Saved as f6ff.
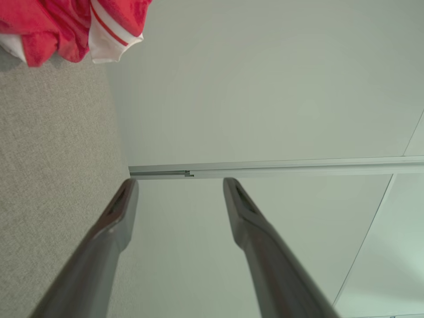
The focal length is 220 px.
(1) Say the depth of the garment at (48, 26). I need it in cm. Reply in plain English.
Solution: The garment at (48, 26) appears at a camera distance of 12.8 centimetres.
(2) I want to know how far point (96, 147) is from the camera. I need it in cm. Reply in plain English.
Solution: In this image, the depth of point (96, 147) is roughly 27.5 centimetres.
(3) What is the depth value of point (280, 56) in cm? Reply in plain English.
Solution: Seen from the camera, point (280, 56) lies at a depth of 64.6 centimetres.
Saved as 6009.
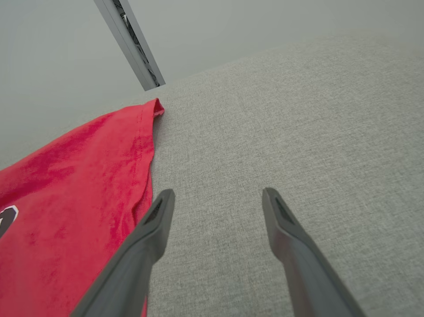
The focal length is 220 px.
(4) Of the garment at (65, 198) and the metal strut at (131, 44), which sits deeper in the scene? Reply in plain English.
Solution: Of the two, the garment at (65, 198) and the metal strut at (131, 44), the farther is the metal strut.
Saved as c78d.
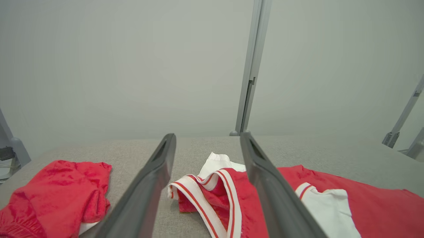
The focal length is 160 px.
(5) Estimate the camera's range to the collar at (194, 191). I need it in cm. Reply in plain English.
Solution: The collar at (194, 191) lies at roughly 22.9 centimetres from the camera.
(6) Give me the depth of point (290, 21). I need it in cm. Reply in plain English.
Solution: The z-distance from the camera to point (290, 21) is 62.7 centimetres.
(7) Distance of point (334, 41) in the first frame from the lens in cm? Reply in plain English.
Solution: The distance between the camera and point (334, 41) in the first frame comes out to 64.5 centimetres.
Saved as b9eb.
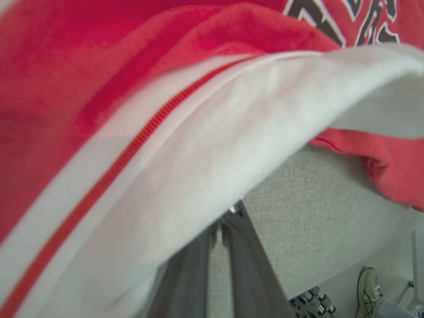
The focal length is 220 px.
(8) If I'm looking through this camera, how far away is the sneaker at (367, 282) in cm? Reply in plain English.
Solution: The camera is separated from the sneaker at (367, 282) by 80.1 centimetres.
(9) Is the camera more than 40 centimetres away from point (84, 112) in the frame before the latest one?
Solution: Yes
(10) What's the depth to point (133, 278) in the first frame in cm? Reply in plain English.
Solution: From where the picture was taken, point (133, 278) in the first frame is about 38.4 centimetres away.
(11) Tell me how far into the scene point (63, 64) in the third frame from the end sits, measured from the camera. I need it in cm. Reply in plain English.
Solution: Measured from the camera, point (63, 64) in the third frame from the end is 57.1 centimetres away.
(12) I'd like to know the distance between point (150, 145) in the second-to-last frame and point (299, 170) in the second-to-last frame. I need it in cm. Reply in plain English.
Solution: The actual distance between point (150, 145) in the second-to-last frame and point (299, 170) in the second-to-last frame is close to 35.4 centimetres.
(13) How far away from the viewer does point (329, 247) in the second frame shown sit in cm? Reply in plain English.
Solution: Point (329, 247) in the second frame shown sits 11.4 centimetres from the camera.
